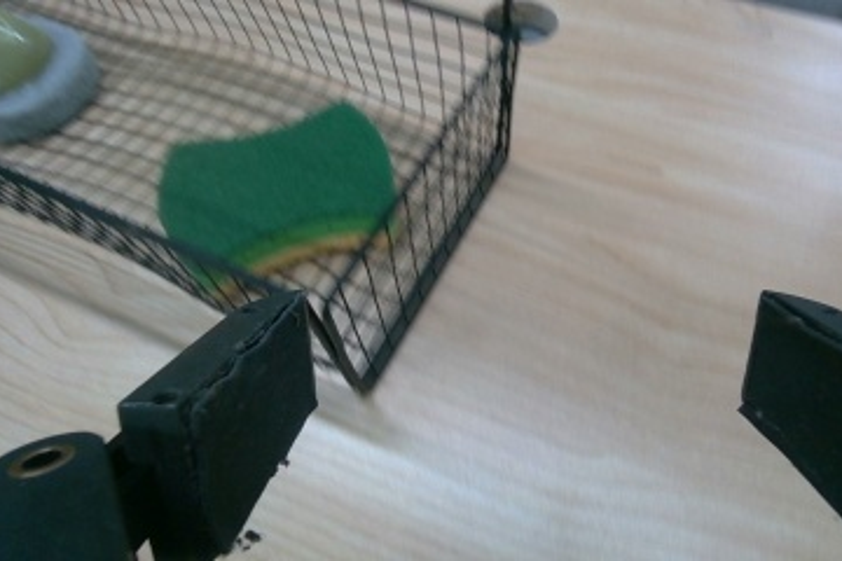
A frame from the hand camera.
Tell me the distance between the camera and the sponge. 22.6cm
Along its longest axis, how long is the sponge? 10.1cm
